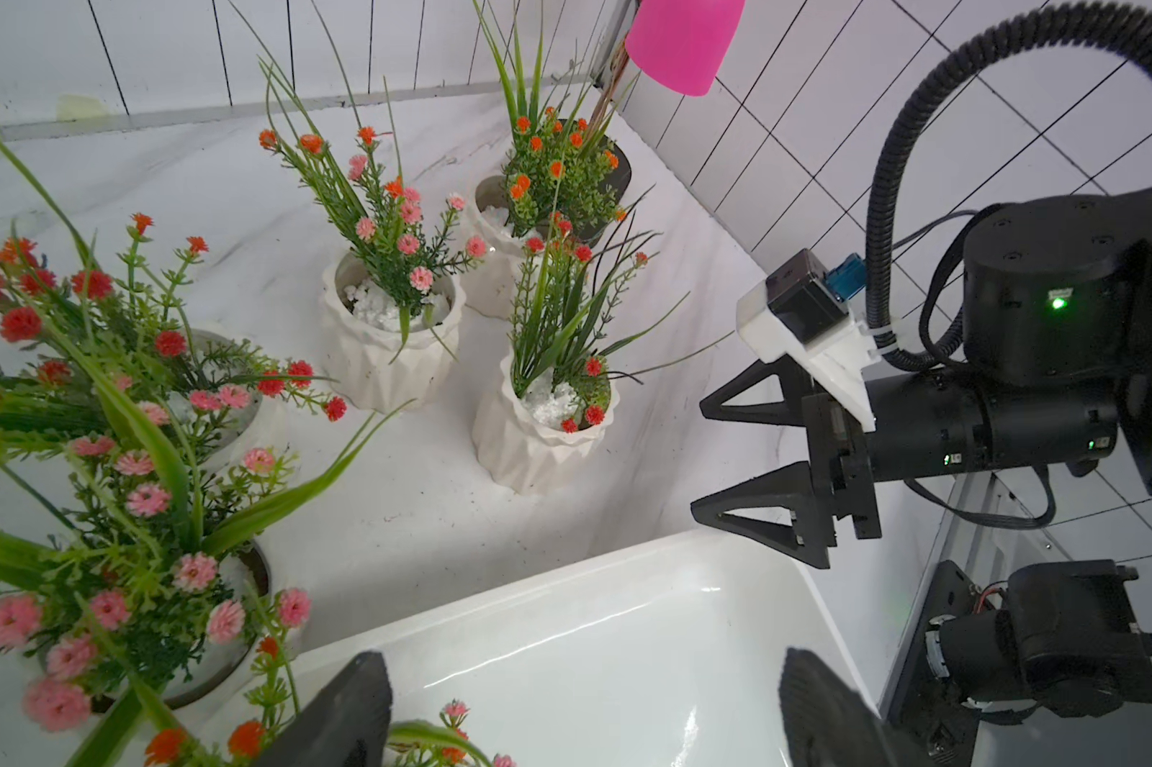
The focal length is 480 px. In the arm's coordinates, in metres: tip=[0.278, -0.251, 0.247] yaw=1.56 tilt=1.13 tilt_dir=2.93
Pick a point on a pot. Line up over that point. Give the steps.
Pot: pixel (381, 376)
Going straight down, the gripper lands at: (410, 730)
Error right in the picture ≈ -0.058 m
Error up in the picture ≈ 0.174 m
Picture right, in the arm's axes = (cos(yaw), sin(yaw)) = (cos(1.56), sin(1.56)) = (0.011, 1.000)
Picture up, in the arm's axes = (-sin(yaw), cos(yaw)) = (-1.000, 0.011)
Move = error right * picture right + error up * picture up = -0.058 * (0.011, 1.000) + 0.174 * (-1.000, 0.011) = (-0.175, -0.056) m
Goal = tip + move = (0.278, -0.251) + (-0.175, -0.056) = (0.103, -0.307) m
Distance to move = sqrt((-0.175)^2 + (-0.056)^2) = 0.184 m
Lined up before moving (within 0.02 m)? 0.184 >= 0.02, so no
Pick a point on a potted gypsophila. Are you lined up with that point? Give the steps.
Potted gypsophila: pixel (568, 286)
Going straight down, the gripper lands at: (410, 730)
Error right in the picture ≈ 0.036 m
Error up in the picture ≈ 0.207 m
Picture right, in the arm's axes = (cos(yaw), sin(yaw)) = (cos(1.56), sin(1.56)) = (0.011, 1.000)
Picture up, in the arm's axes = (-sin(yaw), cos(yaw)) = (-1.000, 0.011)
Move = error right * picture right + error up * picture up = 0.036 * (0.011, 1.000) + 0.207 * (-1.000, 0.011) = (-0.207, 0.038) m
Goal = tip + move = (0.278, -0.251) + (-0.207, 0.038) = (0.071, -0.213) m
Distance to move = sqrt((-0.207)^2 + 0.038^2) = 0.210 m
Lined up (within 0.02 m)? 0.210 >= 0.02, so no
